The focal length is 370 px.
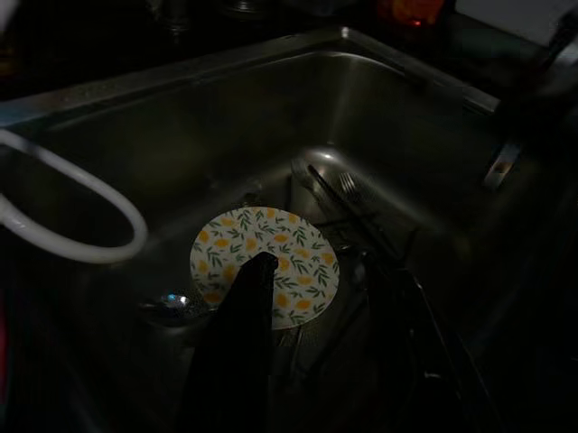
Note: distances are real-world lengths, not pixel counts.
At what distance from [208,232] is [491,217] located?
38.3cm

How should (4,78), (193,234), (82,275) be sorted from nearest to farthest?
1. (4,78)
2. (82,275)
3. (193,234)

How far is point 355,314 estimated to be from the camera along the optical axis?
0.471 meters

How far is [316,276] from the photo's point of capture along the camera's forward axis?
0.471 metres

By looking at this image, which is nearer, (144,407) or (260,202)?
(144,407)

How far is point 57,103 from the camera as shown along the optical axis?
1.043 ft

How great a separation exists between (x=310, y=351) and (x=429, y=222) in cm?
27.7

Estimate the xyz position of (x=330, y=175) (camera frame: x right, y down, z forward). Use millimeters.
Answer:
(67, -56, 618)

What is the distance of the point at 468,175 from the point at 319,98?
0.793ft

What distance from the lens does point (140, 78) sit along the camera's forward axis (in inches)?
14.38

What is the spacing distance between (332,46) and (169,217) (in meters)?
0.336

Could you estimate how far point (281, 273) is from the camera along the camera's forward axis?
1.526 feet

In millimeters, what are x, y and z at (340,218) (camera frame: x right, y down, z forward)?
(79, 16, 568)

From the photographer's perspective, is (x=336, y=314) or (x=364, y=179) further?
(x=364, y=179)

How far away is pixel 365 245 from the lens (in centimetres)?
54.1

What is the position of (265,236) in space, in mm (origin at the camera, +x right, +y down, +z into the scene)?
(-34, 39, 500)

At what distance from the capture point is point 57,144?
319 millimetres

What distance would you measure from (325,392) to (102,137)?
0.349m

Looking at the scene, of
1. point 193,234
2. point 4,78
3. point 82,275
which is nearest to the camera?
point 4,78

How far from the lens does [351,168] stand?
614 mm

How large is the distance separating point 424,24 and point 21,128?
0.546 m

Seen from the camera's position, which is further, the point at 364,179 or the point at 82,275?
the point at 364,179

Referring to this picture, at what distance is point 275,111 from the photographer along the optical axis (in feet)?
1.693
